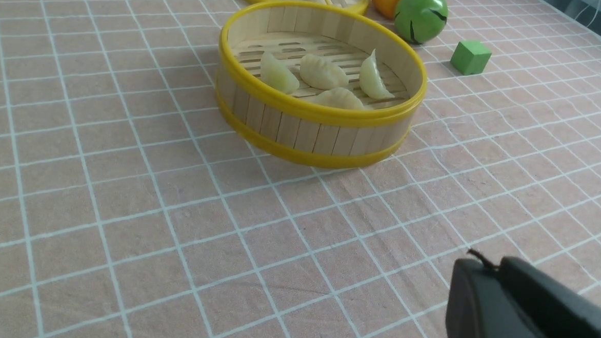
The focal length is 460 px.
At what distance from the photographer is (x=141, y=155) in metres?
0.425

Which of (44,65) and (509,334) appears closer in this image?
(509,334)

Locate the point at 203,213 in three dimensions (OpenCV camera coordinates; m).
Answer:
(-0.082, 0.037, 0.392)

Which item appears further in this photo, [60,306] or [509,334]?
[60,306]

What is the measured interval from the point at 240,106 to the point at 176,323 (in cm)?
21.6

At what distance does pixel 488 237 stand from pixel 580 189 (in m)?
0.181

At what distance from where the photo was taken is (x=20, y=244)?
1.100 feet

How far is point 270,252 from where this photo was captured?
14.89 inches

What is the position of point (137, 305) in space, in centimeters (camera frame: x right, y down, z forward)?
(-11.2, 9.4, 32.1)

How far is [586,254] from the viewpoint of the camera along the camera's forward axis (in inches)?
18.24

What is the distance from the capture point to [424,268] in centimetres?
40.3

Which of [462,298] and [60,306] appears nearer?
[462,298]

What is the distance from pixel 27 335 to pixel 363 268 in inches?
9.58

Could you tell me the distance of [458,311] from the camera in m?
0.109

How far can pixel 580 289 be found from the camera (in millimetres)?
425

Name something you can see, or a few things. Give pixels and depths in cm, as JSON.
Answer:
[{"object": "steamer", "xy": [313, 116], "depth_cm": 42.3}]

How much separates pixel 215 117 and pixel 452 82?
1.213 feet

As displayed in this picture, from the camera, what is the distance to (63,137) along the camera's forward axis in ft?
1.383
